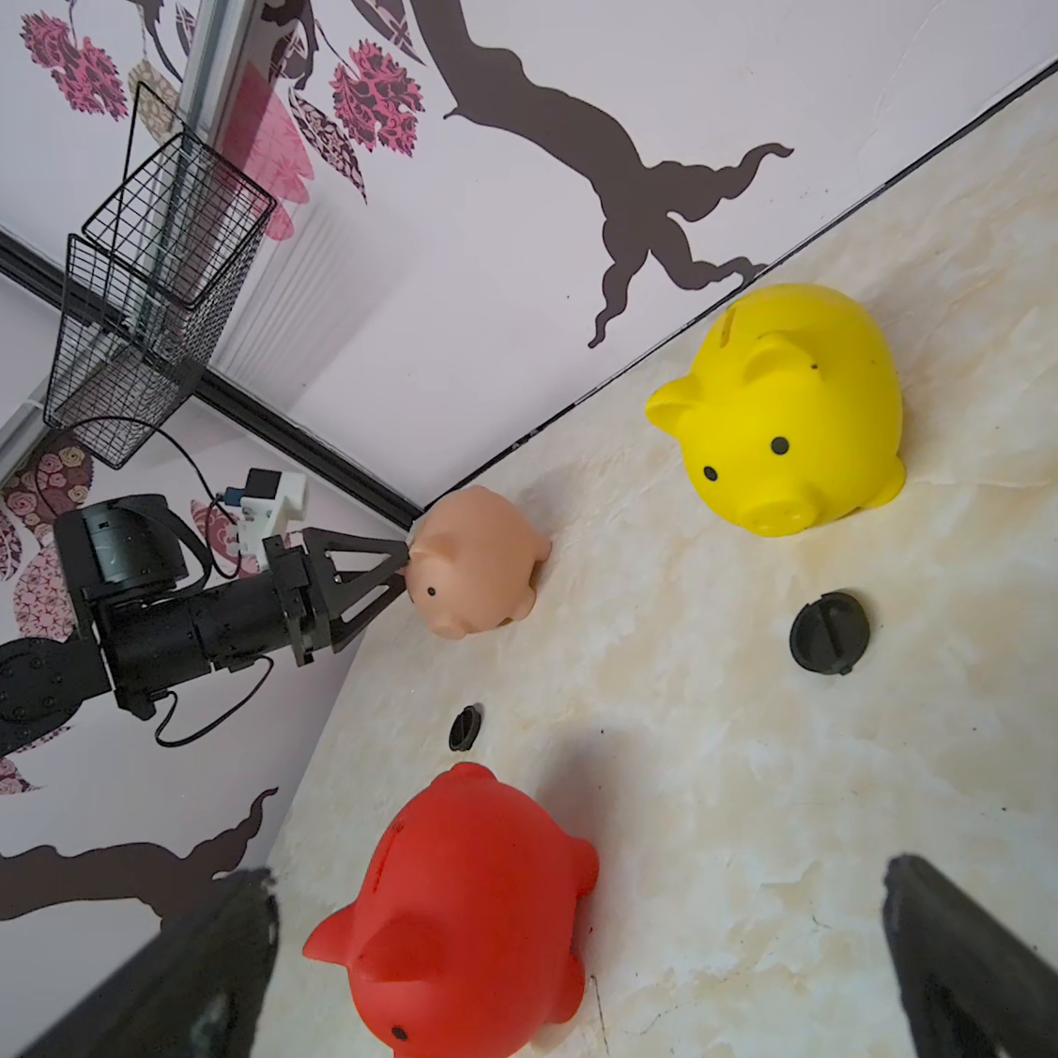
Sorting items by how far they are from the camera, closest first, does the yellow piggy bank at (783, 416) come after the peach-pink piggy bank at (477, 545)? no
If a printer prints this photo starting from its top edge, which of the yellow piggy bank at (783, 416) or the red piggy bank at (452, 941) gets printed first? the yellow piggy bank
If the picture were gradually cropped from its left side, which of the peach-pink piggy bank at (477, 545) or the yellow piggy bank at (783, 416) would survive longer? the yellow piggy bank
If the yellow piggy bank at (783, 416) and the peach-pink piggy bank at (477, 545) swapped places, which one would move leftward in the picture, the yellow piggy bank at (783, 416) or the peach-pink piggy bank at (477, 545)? the yellow piggy bank
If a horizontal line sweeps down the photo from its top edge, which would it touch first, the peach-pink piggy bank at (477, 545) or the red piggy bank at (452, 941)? the peach-pink piggy bank
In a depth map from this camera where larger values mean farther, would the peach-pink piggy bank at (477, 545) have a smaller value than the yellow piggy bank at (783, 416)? no
